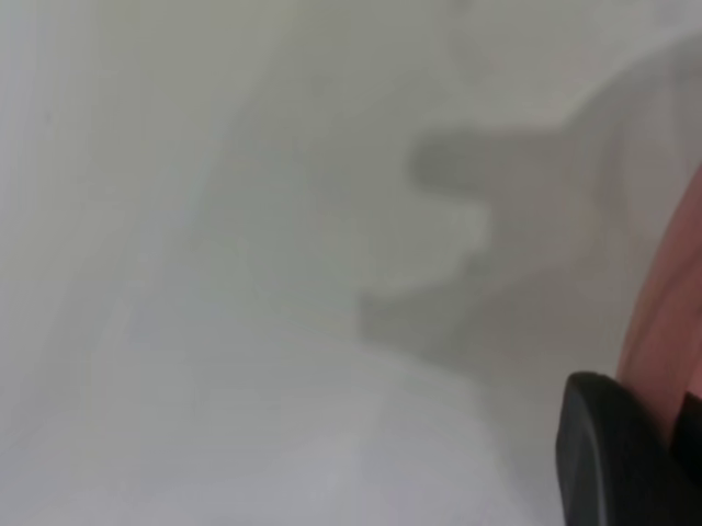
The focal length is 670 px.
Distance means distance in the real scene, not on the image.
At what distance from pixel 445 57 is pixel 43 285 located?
241 millimetres

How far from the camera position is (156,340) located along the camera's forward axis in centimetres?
35.7

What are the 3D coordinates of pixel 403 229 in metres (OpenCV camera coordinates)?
(0.022, -0.020, 0.324)

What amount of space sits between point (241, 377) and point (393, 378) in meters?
0.080

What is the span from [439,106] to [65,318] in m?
0.226

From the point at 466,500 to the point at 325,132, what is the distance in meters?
0.197

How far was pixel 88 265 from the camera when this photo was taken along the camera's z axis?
1.172 feet

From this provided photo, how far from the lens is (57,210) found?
0.355 m

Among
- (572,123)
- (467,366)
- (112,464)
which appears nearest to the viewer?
(572,123)

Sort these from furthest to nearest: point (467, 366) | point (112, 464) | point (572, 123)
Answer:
point (112, 464) > point (467, 366) > point (572, 123)

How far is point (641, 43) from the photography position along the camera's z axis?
29.3 centimetres

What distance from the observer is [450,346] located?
329mm

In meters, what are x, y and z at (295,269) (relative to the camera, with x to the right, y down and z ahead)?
(-0.032, -0.001, 0.337)

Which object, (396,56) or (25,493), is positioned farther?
(25,493)

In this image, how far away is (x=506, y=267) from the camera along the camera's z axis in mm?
319

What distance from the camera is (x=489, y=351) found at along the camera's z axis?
326mm

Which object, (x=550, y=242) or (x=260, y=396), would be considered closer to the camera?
(x=550, y=242)

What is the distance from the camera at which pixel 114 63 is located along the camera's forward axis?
337 mm

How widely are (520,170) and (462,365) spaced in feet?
0.321

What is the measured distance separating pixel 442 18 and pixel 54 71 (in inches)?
7.71

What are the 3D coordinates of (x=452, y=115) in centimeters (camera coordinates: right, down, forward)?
(4.3, -7.2, 31.2)

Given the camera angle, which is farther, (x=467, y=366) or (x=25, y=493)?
(x=25, y=493)

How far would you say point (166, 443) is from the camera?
365 millimetres
